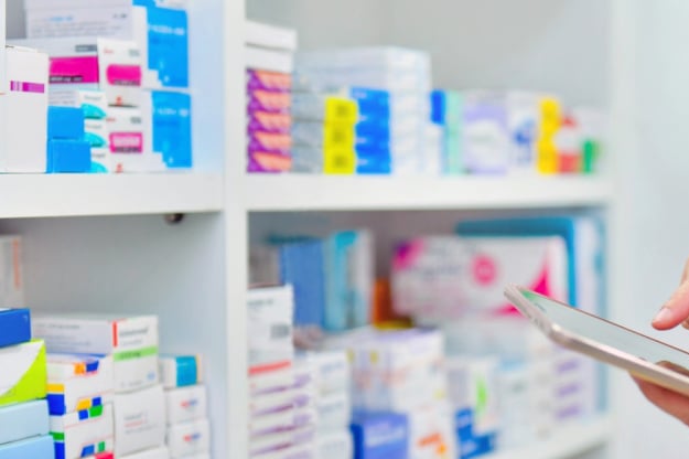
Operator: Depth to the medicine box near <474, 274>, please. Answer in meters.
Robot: Approx. 1.66 m
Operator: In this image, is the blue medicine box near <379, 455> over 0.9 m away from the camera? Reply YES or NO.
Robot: YES
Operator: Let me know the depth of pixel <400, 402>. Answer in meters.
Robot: Approx. 1.47 m
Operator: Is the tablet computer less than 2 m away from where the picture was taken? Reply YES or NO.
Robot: YES
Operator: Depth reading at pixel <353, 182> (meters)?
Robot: Approx. 1.40 m
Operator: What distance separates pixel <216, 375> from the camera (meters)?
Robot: Approx. 1.27 m
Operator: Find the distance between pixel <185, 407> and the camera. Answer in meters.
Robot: Approx. 1.25 m
